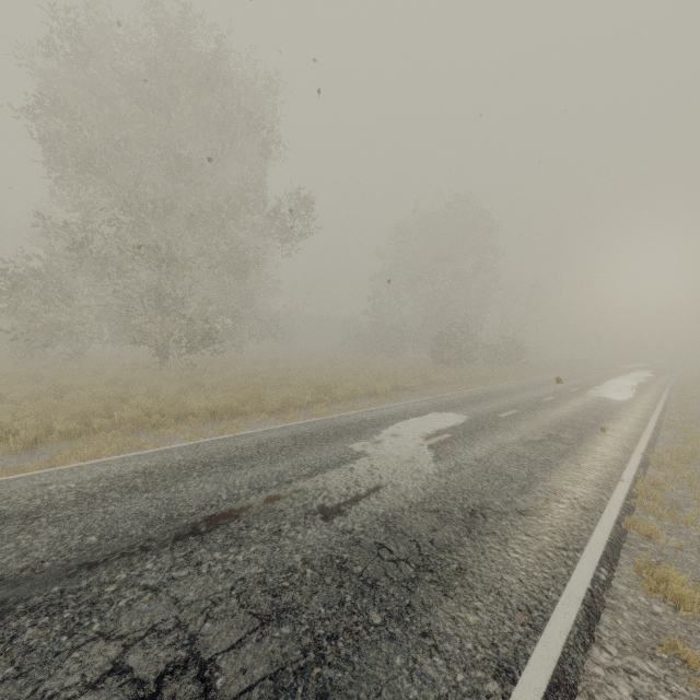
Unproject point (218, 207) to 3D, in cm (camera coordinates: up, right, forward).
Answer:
(703, -650, 1725)

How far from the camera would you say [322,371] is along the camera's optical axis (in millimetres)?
20781

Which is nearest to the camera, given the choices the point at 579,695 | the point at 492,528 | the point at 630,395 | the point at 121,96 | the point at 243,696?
the point at 243,696

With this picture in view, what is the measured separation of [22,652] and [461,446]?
299 inches

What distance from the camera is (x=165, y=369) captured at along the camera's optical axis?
18.5m

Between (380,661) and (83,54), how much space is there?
857 inches

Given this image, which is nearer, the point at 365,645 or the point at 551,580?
the point at 365,645

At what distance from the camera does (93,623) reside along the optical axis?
296cm

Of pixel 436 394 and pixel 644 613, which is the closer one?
pixel 644 613

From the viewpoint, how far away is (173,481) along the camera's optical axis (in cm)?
572

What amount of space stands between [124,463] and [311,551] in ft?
14.8

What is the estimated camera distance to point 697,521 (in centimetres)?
586

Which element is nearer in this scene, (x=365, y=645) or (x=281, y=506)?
(x=365, y=645)

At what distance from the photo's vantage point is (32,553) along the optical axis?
3791mm

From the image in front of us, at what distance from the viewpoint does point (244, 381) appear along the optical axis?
643 inches

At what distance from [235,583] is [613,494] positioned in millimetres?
6545

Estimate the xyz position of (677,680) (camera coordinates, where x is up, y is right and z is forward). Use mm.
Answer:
(-2856, 2828, 3021)

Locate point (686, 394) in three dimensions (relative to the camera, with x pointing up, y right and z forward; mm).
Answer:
(-2684, 20375, 21203)

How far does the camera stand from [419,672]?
277 centimetres

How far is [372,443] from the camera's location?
818cm

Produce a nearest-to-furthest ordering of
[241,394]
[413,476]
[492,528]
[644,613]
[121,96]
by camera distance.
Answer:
[644,613]
[492,528]
[413,476]
[241,394]
[121,96]

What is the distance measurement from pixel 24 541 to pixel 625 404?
65.9 ft

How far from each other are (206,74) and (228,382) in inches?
556
